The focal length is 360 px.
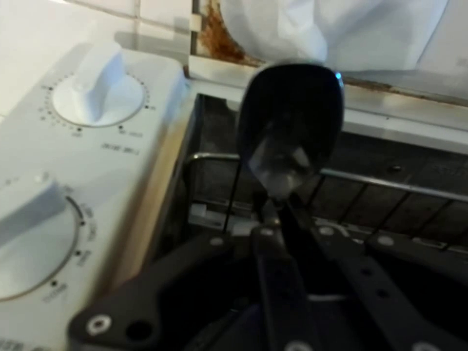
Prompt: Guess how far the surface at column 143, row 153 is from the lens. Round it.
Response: 0.14 m

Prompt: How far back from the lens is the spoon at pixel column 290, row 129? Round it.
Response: 0.15 m

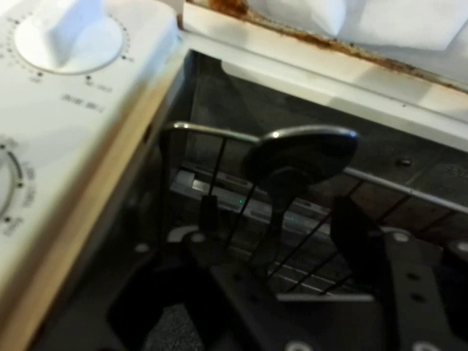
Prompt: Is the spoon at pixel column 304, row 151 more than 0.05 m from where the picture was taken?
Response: yep

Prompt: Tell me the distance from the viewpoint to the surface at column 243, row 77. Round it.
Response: 0.17 m

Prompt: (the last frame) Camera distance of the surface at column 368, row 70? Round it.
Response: 0.16 m

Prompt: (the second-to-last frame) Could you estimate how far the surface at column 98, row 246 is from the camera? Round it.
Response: 0.12 m

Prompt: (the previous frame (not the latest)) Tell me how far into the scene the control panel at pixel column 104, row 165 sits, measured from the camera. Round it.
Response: 0.14 m

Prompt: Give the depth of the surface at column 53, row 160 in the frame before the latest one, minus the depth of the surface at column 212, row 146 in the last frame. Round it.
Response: -0.09 m

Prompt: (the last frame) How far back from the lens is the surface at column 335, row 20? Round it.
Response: 0.15 m

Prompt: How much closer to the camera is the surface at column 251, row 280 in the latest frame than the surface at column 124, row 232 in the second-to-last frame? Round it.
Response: 0.03 m

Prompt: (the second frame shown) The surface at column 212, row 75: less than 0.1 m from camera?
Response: nope

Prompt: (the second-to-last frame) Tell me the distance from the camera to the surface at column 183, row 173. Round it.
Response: 0.18 m

